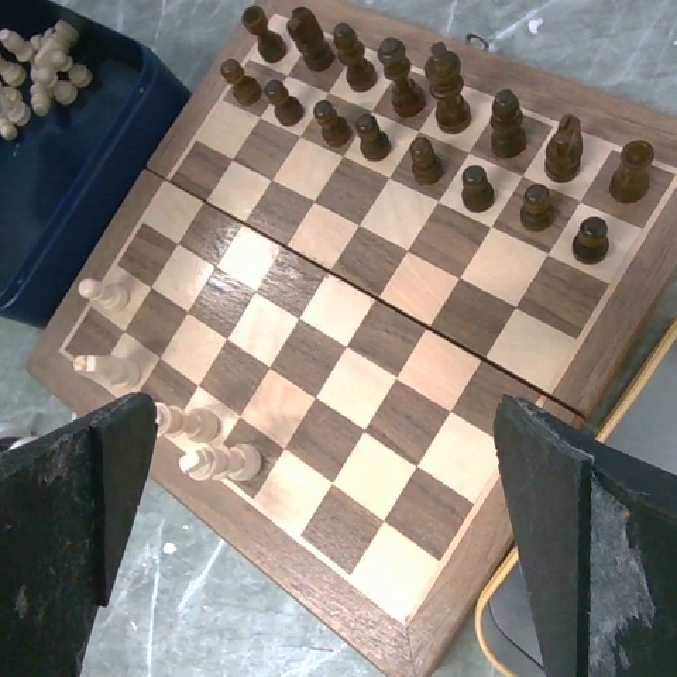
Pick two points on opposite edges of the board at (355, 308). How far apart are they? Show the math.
Actual size ≈ 28.5 cm
Opposite edges: (218, 534), (506, 61)
Size in the image = sqrt((506 - 218)^2 + (534 - 61)^2) = 554 px
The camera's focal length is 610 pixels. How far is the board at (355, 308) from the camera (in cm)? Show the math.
Depth = focal length * actual size / size in the image = 610 * 28.5 / 554 = 31.4 cm
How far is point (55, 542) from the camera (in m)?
0.10
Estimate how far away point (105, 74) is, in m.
0.43
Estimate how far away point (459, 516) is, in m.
0.28
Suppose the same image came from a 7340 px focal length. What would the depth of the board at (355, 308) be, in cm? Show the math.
Depth = focal length * actual size / size in the image = 7340 * 28.5 / 554 = 377.6 cm
